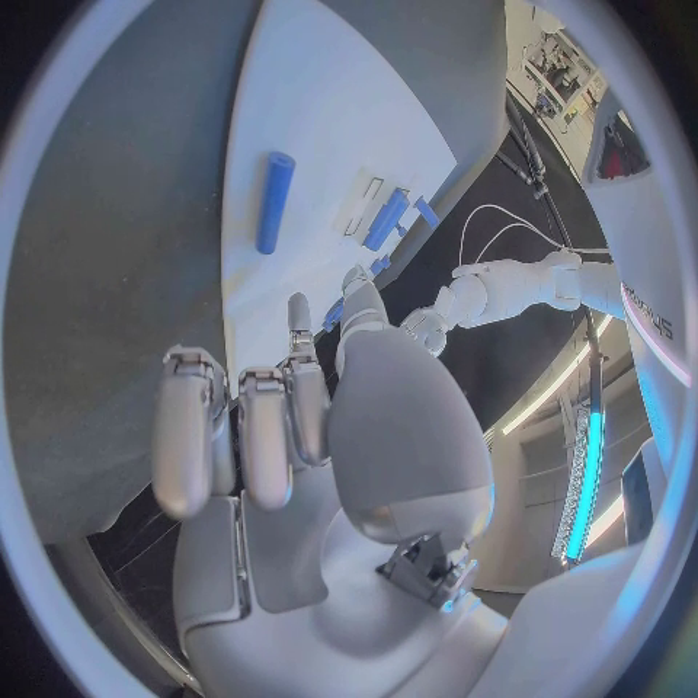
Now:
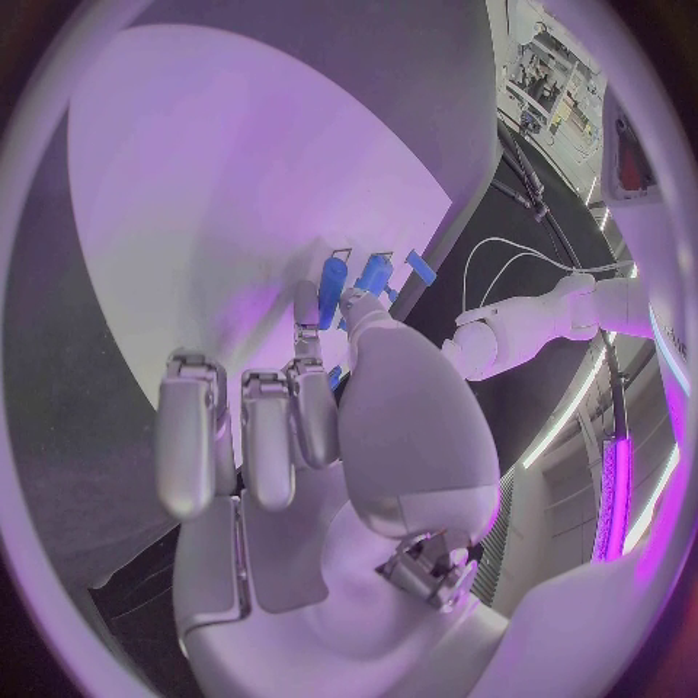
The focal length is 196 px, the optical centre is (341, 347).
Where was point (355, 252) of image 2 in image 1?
[385, 183]
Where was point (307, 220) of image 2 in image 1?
[363, 150]
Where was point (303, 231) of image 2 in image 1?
[359, 158]
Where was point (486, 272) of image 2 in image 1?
[483, 235]
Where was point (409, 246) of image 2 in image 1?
[419, 192]
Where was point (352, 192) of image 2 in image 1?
[391, 139]
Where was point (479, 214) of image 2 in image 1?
[481, 180]
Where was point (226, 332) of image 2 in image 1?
[296, 218]
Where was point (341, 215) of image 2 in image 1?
[381, 153]
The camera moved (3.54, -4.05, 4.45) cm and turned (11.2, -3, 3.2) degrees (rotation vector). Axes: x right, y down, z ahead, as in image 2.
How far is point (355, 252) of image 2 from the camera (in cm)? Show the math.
Match in image 1: (385, 183)
Lens distortion: too large to triangulate
Depth ≈ 14.9 cm
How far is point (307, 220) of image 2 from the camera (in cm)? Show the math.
Match in image 1: (363, 150)
Lens distortion: too large to triangulate
Depth ≈ 9.4 cm
